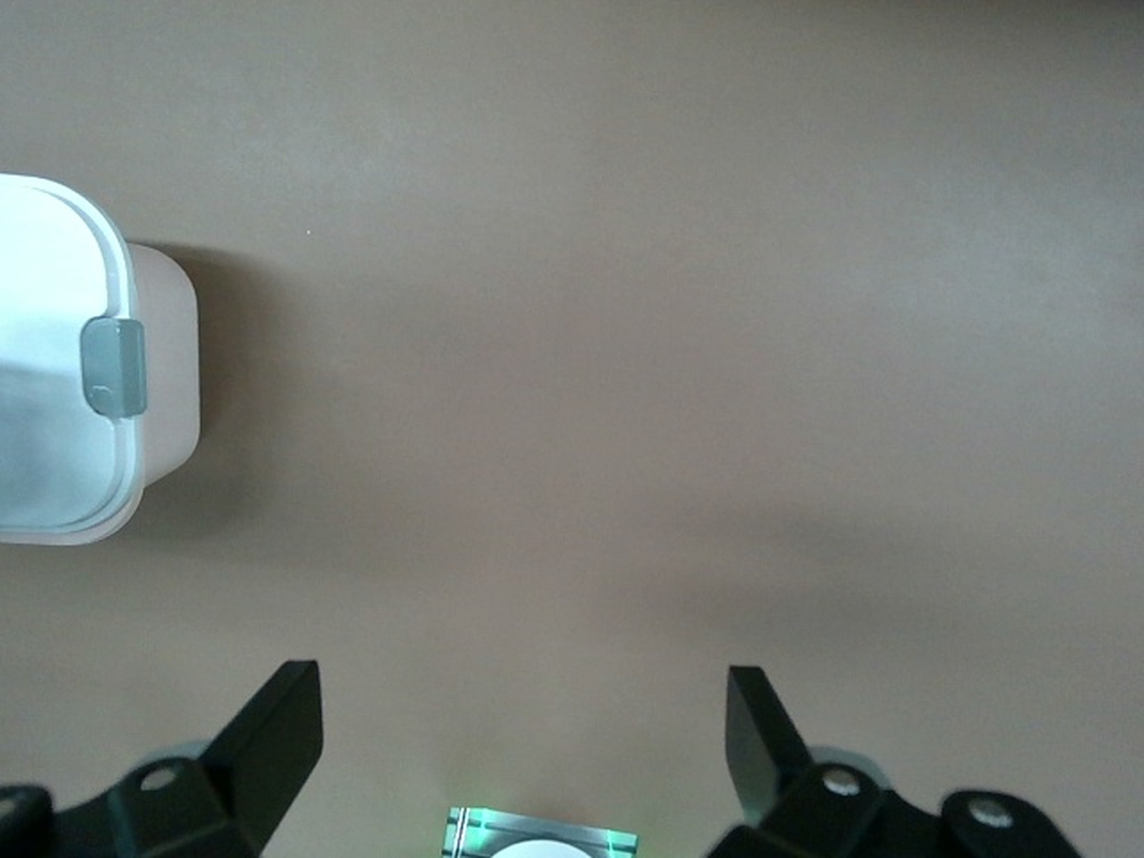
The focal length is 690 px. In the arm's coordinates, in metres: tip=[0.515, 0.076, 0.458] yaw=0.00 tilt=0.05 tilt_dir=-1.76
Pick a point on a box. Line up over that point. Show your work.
Box: pixel (72, 358)
Spot straight below the gripper: (564, 413)
Offset right in the picture ≈ -0.317 m
Offset up in the picture ≈ 0.062 m
Picture right, in the arm's axes = (cos(yaw), sin(yaw)) = (cos(0.00), sin(0.00)) = (1.000, 0.000)
Picture up, in the arm's axes = (-sin(yaw), cos(yaw)) = (0.000, 1.000)
Move = offset right × picture right + offset up × picture up = -0.317 × (1.000, 0.000) + 0.062 × (0.000, 1.000) = (-0.317, 0.062) m
Target = tip + move = (0.515, 0.076) + (-0.317, 0.062) = (0.198, 0.138) m
Length of the move = √((-0.317)² + 0.062²) = 0.323 m
Already lined up (within 0.02 m)? 0.323 ≥ 0.02, so no
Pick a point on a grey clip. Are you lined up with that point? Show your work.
Grey clip: pixel (113, 367)
Spot straight below the gripper: (564, 413)
Offset right in the picture ≈ -0.291 m
Offset up in the picture ≈ 0.056 m
Picture right, in the arm's axes = (cos(yaw), sin(yaw)) = (cos(0.00), sin(0.00)) = (1.000, 0.000)
Picture up, in the arm's axes = (-sin(yaw), cos(yaw)) = (0.000, 1.000)
Move = offset right × picture right + offset up × picture up = -0.291 × (1.000, 0.000) + 0.056 × (0.000, 1.000) = (-0.291, 0.056) m
Target = tip + move = (0.515, 0.076) + (-0.291, 0.056) = (0.224, 0.132) m
Length of the move = √((-0.291)² + 0.056²) = 0.296 m
Lined up (within 0.02 m)? 0.296 ≥ 0.02, so no
